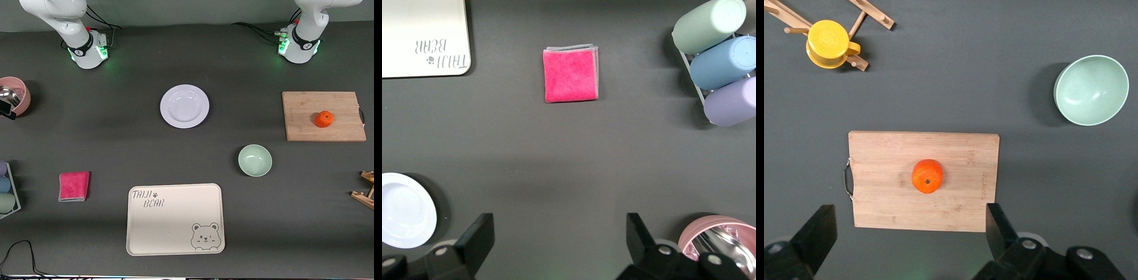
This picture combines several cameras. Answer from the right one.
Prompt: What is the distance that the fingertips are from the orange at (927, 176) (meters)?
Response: Distance is 0.36 meters.

